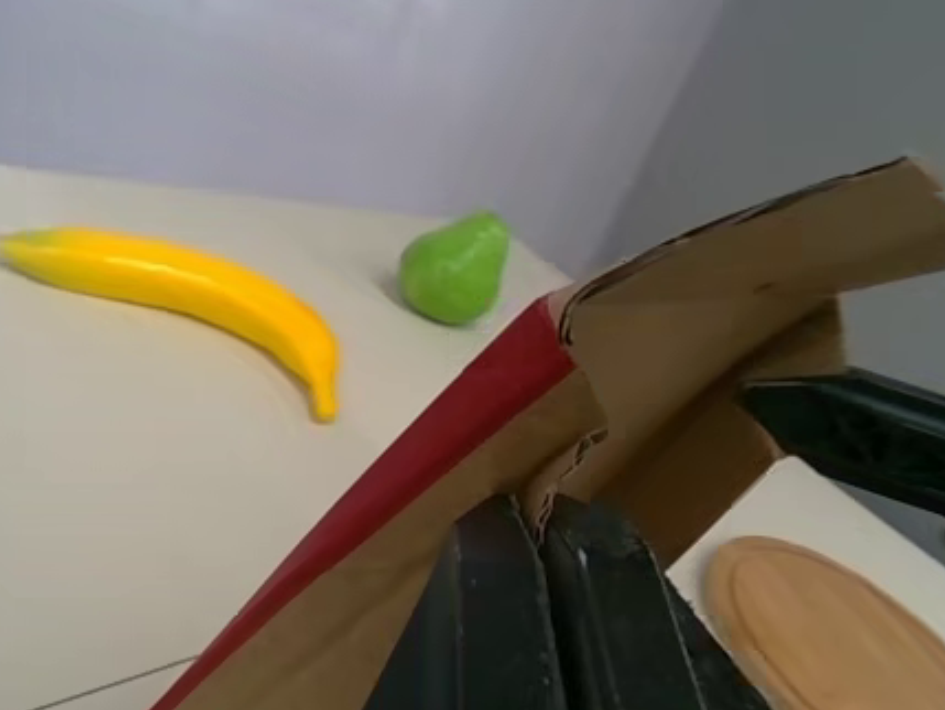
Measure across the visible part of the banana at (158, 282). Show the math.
Actual span ≈ 16.8 cm
Opposite edges: (52, 230), (336, 371)
Span in the image = √((336 - 52)² + (371 - 230)²) = 317 px
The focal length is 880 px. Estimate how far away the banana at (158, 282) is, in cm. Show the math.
Depth = focal length · actual span / span in the image = 880 · 16.8 / 317 = 46.6 cm
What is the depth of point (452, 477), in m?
0.098
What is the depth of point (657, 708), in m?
0.062
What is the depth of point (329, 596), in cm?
11.0
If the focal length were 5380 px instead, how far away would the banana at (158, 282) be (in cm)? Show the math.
Depth = focal length · actual span / span in the image = 5380 · 16.8 / 317 = 285.1 cm
